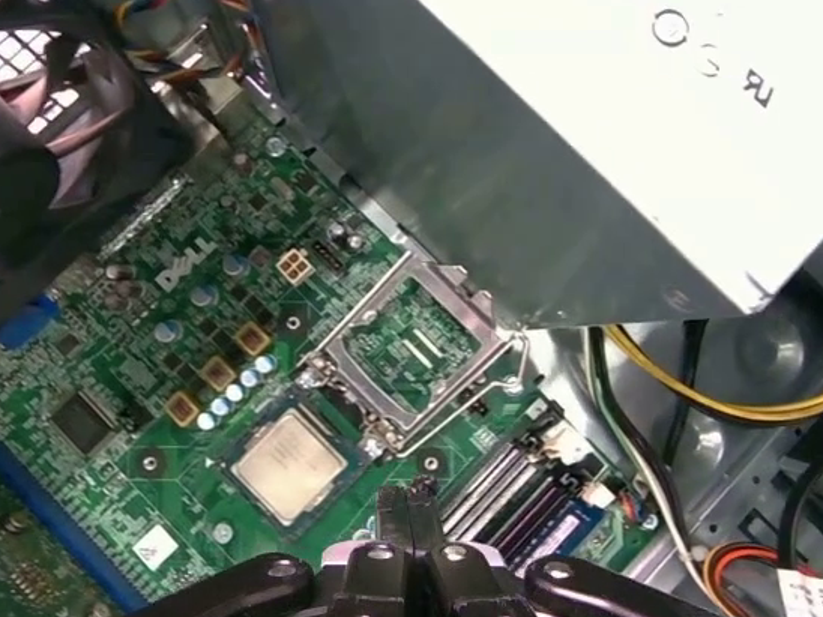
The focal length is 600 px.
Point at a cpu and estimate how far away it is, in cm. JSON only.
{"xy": [289, 463], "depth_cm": 21.9}
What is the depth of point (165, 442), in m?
0.225
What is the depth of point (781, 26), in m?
0.097
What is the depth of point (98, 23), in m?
0.116
